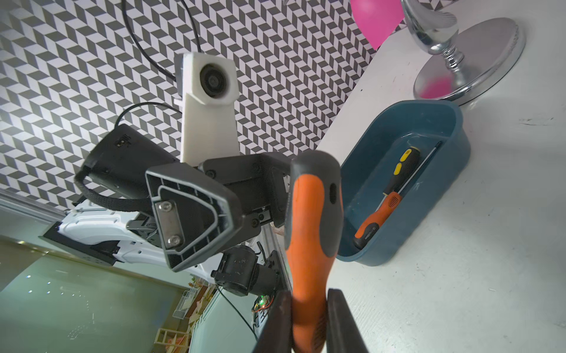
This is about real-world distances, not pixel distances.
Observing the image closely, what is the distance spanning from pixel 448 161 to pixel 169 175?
0.900ft

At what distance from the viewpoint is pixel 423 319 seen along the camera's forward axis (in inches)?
8.47

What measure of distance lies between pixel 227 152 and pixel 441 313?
0.263 m

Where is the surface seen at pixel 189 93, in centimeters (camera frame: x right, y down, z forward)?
(-8.1, -6.4, 14.9)

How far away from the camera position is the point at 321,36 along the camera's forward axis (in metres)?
0.584

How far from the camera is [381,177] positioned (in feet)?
1.146

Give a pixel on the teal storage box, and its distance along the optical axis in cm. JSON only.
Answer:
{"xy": [453, 146], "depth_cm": 22.0}

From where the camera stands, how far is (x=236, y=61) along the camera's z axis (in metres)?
0.544

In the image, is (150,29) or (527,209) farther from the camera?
(150,29)

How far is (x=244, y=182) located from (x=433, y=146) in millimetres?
285

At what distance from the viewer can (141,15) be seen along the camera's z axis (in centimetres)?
45.5

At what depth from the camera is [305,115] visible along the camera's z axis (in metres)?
0.647

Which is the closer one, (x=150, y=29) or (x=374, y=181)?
(x=374, y=181)

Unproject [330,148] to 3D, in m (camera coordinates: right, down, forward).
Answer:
(0.098, -0.096, 0.565)

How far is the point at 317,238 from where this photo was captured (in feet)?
0.227

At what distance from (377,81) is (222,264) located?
22.07 inches

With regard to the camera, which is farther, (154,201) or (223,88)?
(223,88)

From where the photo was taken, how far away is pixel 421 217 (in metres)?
0.257
